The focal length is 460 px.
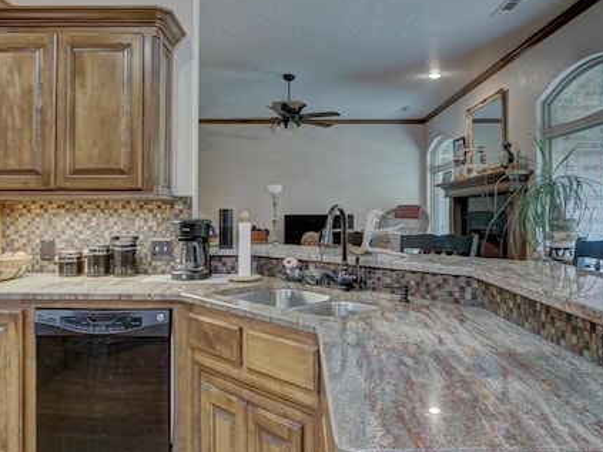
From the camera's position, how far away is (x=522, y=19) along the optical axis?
12.5 feet

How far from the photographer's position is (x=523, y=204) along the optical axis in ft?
10.6

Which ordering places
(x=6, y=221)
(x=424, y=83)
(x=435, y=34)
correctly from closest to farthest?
(x=6, y=221) < (x=435, y=34) < (x=424, y=83)

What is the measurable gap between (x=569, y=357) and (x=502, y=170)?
12.1 feet

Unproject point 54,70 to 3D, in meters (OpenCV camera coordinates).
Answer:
(-1.27, -0.80, 2.40)

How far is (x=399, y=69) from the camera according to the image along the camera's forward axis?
5.19m

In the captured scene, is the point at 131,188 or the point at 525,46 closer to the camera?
the point at 131,188

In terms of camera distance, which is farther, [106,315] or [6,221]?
[6,221]

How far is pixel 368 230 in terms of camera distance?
2371 millimetres

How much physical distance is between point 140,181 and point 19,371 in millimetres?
1033

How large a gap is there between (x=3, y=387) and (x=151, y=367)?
692mm

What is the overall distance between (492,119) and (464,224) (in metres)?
1.40

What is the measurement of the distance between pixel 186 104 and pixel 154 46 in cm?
43

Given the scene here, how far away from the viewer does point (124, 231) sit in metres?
2.79

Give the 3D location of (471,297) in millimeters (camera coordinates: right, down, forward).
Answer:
(686, 286, 1853)

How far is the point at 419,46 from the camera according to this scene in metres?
4.46

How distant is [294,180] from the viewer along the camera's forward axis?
826cm

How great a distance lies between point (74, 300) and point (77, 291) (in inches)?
1.6

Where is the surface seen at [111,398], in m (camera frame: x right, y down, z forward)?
(-0.85, 0.78, 2.13)

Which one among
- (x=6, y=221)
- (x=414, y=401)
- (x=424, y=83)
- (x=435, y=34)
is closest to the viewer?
(x=414, y=401)

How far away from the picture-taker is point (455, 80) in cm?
564

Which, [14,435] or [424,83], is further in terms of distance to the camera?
[424,83]

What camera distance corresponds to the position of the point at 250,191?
8301 millimetres
